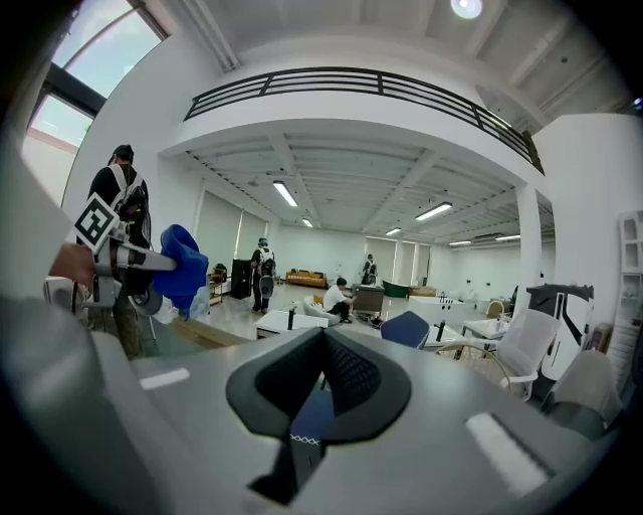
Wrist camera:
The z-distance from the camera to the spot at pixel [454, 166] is 1.58m.
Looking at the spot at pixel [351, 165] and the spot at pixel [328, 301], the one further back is the spot at pixel [328, 301].
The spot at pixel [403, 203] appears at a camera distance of 3.31m.
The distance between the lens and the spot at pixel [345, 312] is 3.20m.
